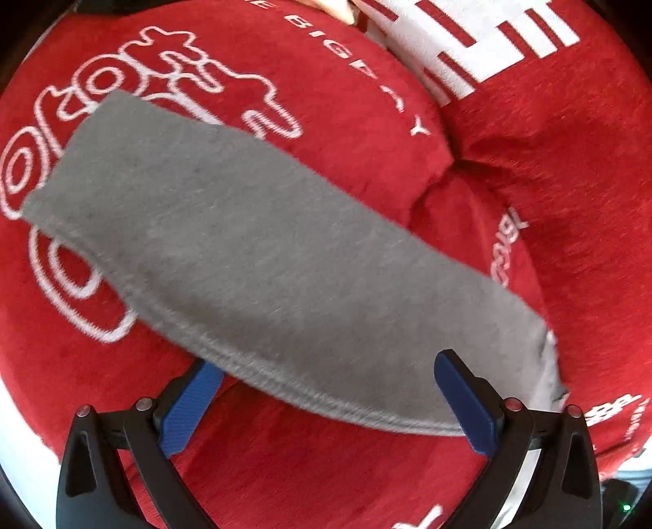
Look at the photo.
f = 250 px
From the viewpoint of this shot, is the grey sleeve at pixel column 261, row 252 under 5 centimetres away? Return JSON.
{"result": false}
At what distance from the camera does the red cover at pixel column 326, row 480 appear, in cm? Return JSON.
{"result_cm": 9.1}
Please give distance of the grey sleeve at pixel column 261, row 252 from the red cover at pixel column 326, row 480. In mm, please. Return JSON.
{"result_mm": 114}
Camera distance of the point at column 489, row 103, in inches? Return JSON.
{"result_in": 7.0}
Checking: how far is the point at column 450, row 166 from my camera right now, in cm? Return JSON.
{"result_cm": 24.5}
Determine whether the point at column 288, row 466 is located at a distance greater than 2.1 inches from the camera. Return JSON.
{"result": true}
